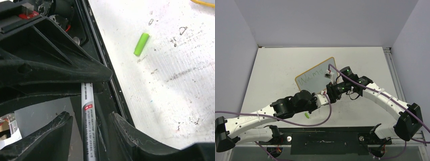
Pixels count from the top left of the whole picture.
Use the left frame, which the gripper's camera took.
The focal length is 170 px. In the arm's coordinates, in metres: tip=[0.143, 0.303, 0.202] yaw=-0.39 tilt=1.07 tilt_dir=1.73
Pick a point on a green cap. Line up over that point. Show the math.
Green cap: pixel (141, 44)
Going straight down, the gripper lands at: (169, 103)
Offset right in the picture ≈ -0.048 m
Offset up in the picture ≈ 0.108 m
Picture right, in the arm's axes = (cos(yaw), sin(yaw)) = (cos(-0.39), sin(-0.39)) = (0.925, -0.380)
Picture up, in the arm's axes = (-sin(yaw), cos(yaw)) = (0.380, 0.925)
Move = offset right × picture right + offset up × picture up = -0.048 × (0.925, -0.380) + 0.108 × (0.380, 0.925) = (-0.003, 0.118) m
New position = tip + move = (0.143, 0.303) + (-0.003, 0.118) = (0.140, 0.421) m
Length of the move = √((-0.003)² + 0.118²) = 0.118 m
Lined up already (within 0.02 m)? 0.118 ≥ 0.02, so no
